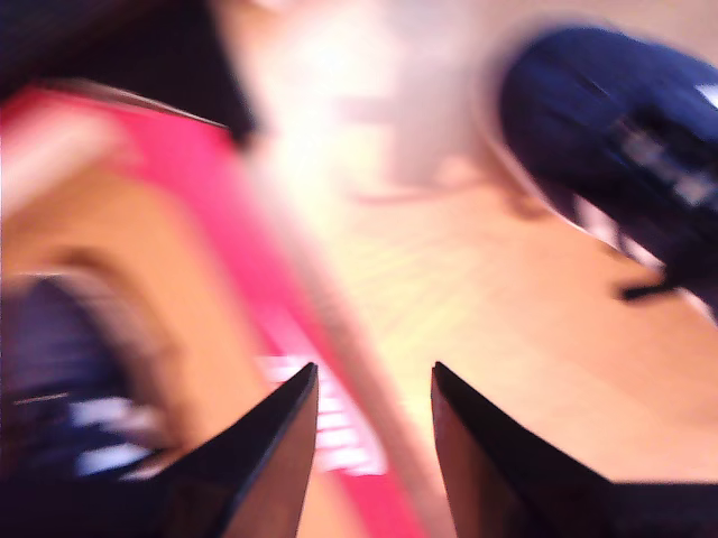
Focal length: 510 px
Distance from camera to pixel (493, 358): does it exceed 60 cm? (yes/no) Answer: No
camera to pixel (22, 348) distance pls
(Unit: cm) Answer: 27.8 cm
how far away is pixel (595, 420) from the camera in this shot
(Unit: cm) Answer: 28.3 cm
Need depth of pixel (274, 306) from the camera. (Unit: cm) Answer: 29.7 cm
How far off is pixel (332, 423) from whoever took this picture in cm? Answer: 29.9 cm
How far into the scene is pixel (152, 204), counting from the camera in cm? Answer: 31.6 cm
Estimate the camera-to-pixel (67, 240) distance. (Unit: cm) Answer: 32.3 cm
